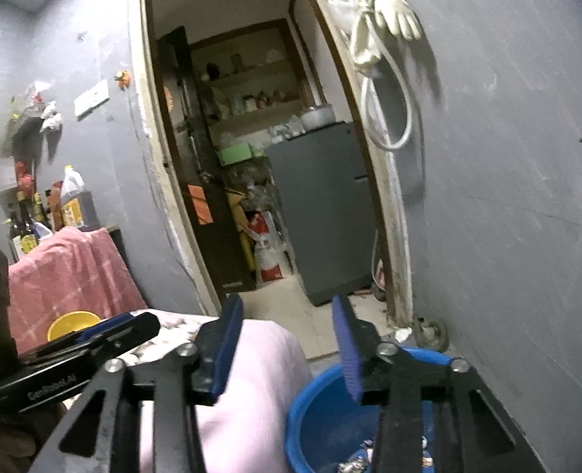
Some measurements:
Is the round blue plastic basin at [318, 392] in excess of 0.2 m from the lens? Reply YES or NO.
YES
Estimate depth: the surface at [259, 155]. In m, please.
about 1.920 m
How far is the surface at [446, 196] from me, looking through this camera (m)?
about 0.655 m
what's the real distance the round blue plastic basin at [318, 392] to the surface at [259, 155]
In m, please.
about 1.831 m
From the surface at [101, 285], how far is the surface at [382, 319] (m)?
about 1.105 m
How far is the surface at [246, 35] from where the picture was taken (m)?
about 1.688 m
